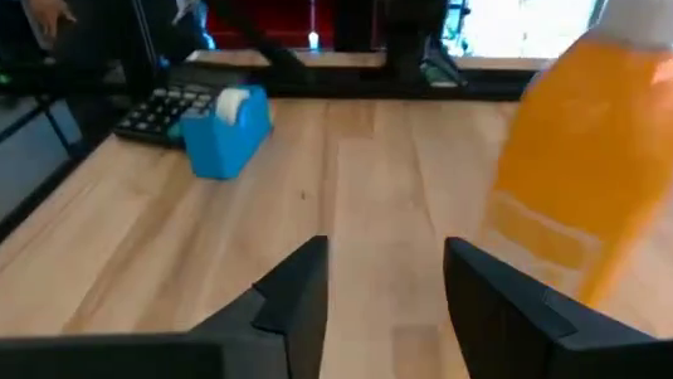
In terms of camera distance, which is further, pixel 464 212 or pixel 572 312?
pixel 464 212

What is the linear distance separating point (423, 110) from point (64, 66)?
1.749ft

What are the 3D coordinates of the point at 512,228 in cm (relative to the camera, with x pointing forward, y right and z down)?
(19.7, 8.7, 1.9)

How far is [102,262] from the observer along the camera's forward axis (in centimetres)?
33.1

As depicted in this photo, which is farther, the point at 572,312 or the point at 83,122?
the point at 83,122

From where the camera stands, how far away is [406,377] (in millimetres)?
250

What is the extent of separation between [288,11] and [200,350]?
2.673 metres

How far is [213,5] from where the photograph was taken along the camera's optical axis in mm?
504

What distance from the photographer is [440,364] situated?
0.256 m

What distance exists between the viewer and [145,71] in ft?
1.823

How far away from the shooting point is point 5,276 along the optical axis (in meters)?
0.321

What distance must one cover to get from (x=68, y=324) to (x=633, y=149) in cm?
34.4

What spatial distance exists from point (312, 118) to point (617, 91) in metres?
0.401

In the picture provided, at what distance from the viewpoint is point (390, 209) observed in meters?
0.378

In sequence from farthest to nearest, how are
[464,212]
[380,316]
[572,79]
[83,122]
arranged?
[83,122]
[464,212]
[380,316]
[572,79]

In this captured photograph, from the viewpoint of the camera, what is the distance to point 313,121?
0.519m

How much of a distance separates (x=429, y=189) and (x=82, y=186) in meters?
0.344

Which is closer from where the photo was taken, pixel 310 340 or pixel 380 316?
pixel 310 340

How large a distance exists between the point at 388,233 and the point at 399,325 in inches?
3.60

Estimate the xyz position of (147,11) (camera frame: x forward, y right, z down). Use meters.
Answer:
(0.532, -0.242, -0.229)

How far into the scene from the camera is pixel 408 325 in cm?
27.9

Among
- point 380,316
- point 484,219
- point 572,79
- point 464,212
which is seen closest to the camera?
point 572,79

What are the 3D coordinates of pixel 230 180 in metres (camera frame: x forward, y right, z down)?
(0.418, -0.106, -0.009)
